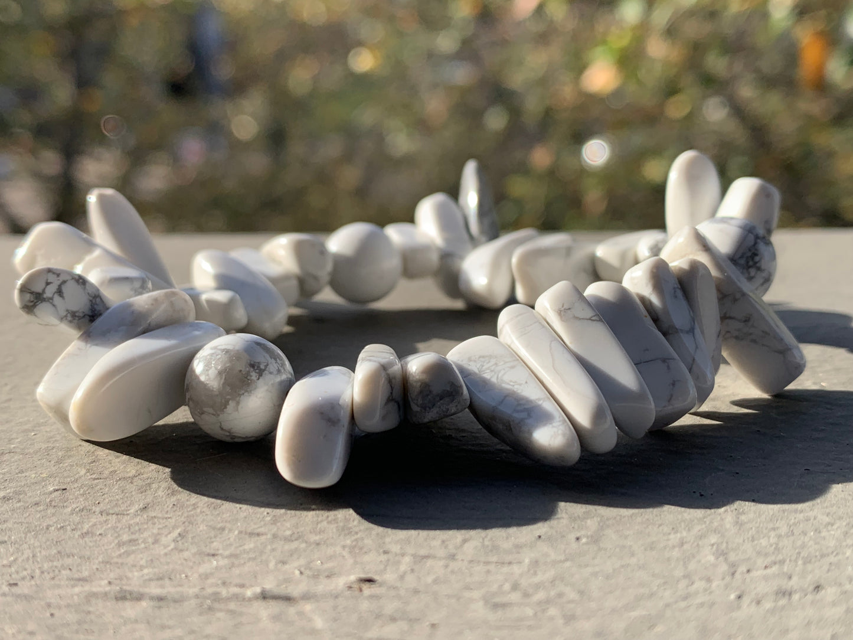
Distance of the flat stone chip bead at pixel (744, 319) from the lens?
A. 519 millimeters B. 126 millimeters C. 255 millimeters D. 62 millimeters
B
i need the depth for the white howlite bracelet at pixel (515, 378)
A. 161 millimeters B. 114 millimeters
B
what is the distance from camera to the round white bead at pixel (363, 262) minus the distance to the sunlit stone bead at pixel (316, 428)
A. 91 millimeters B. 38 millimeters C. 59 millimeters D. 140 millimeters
C
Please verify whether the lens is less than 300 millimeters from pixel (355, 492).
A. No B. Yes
B
